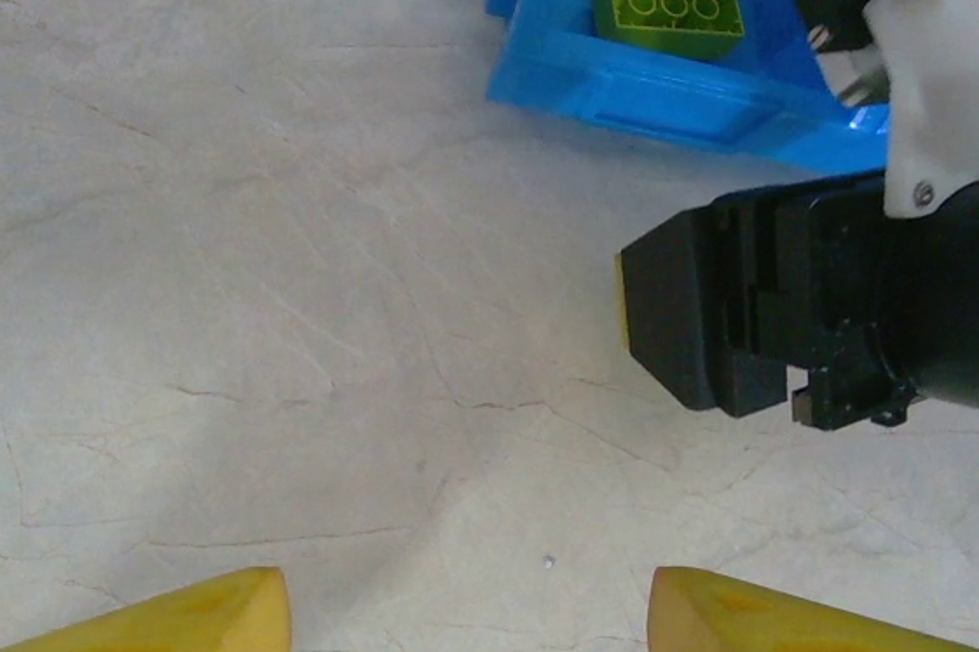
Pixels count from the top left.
(1) Move the jaws to point at the blue tray @ x=761, y=100: how far each way? I need it in metres. Roughly is fine.
Solution: 0.12 metres right, 0.04 metres up
(2) Which direction, left or right, aligns the end effector with the green brick @ x=679, y=13?
Solution: Right
(3) Along the gripper's forward direction, how far do the fingertips have left to the green brick @ x=679, y=13? I need it in metres. Roughly is fine.
Solution: Approx. 0.27 metres
